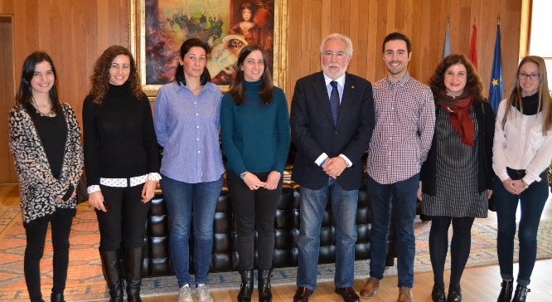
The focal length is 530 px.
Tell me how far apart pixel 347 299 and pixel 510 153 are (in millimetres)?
1352

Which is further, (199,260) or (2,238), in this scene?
(2,238)

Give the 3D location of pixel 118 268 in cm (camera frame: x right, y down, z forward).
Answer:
(-93, 69, 314)

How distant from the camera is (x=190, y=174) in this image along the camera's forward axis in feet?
10.2

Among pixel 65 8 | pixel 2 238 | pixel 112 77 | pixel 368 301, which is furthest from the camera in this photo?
pixel 65 8

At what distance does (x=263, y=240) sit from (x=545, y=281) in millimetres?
2163

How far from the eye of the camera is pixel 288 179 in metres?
4.01

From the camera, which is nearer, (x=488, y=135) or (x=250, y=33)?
(x=488, y=135)

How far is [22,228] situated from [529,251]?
4.39 meters

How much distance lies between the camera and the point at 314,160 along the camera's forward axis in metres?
3.15

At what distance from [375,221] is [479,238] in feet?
6.64

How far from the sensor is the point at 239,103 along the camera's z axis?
10.3 ft

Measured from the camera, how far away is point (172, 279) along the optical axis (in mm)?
3837

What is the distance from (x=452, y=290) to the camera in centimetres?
343

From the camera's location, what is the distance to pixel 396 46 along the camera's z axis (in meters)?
3.17

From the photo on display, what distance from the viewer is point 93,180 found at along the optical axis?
2.90 m

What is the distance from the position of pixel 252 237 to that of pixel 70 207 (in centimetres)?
107

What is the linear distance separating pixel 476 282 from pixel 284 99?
1963 mm

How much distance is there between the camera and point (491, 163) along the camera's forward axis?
10.6ft

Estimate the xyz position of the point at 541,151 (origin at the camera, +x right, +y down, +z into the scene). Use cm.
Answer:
(156, 0, 312)

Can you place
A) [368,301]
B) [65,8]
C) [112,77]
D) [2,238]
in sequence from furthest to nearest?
1. [65,8]
2. [2,238]
3. [368,301]
4. [112,77]

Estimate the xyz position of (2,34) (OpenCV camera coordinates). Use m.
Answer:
(-3.57, -1.52, 6.94)

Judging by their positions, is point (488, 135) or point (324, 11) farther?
point (324, 11)
